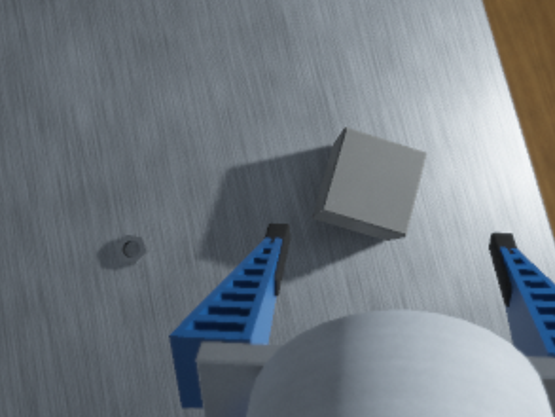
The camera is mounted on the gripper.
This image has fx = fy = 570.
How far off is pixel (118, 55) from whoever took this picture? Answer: about 31.1 centimeters
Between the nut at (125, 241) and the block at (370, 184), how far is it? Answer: about 12.4 centimeters
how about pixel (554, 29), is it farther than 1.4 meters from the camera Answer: no
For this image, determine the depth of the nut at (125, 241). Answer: about 29.6 centimeters
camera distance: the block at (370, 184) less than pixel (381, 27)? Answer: yes
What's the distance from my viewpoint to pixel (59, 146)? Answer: about 30.6 centimeters
